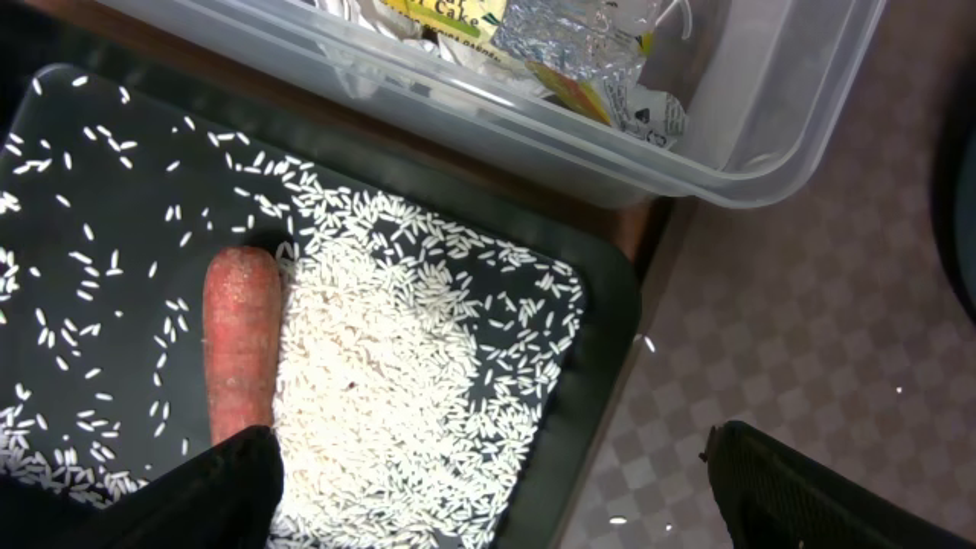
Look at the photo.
* **lateral correction for the black tray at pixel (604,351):** Right.
* **sideways and up-down fingertip shift to the printed wrapper:** 0.047 metres right, 0.062 metres up.
* **the orange carrot lateral offset from the jaws:** 0.091 metres left.
* **the rice left or right of hand:** Left.
